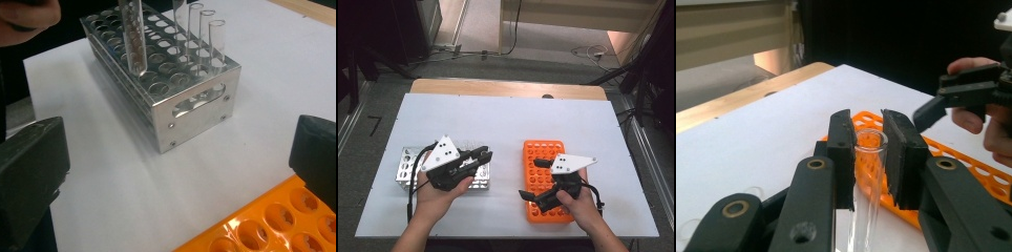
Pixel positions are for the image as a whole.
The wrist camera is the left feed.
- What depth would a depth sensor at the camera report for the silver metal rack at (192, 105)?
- 237 mm
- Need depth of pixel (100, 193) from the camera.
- 230 mm
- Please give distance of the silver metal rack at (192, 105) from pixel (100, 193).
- 130 mm
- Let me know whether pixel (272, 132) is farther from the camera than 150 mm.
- yes
